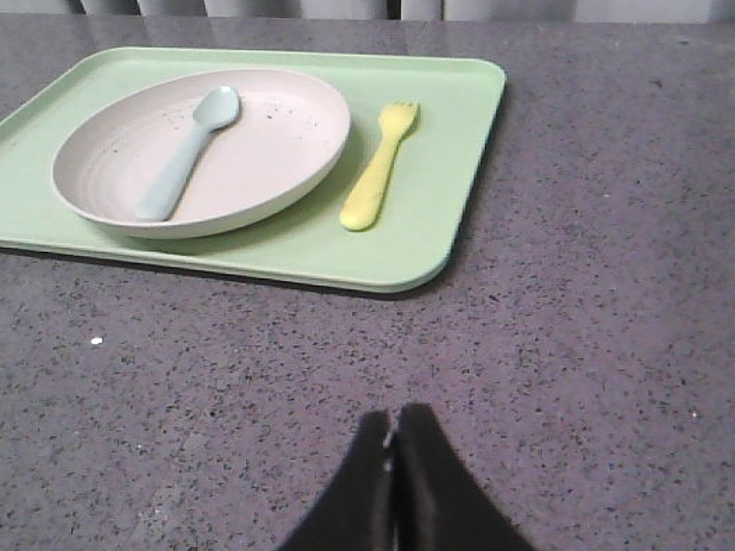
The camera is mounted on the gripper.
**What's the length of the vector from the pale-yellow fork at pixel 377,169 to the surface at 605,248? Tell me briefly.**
Roughly 15.4 cm in a straight line.

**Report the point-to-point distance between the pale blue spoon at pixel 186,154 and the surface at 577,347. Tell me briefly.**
29.5 cm

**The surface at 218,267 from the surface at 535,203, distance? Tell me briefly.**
19.2 cm

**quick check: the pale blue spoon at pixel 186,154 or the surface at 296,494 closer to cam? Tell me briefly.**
The surface at 296,494.

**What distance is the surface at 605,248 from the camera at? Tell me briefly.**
Around 38.0 cm.

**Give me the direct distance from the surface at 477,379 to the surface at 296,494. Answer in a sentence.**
That's roughly 9.7 cm.

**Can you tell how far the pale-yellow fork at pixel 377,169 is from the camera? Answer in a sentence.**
Its depth is about 45.0 cm.

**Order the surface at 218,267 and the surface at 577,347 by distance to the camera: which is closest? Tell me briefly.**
Looks like the surface at 577,347.

